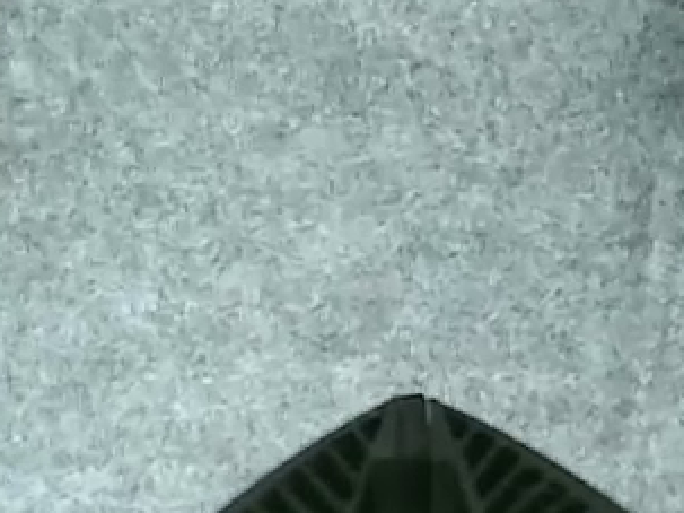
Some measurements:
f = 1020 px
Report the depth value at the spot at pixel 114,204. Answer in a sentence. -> The spot at pixel 114,204 appears at a camera distance of 0.236 metres.
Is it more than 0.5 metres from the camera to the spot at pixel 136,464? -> No.
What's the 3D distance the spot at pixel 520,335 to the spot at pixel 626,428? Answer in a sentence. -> Taking depth into account, the spot at pixel 520,335 and the spot at pixel 626,428 are 0.030 metres apart.
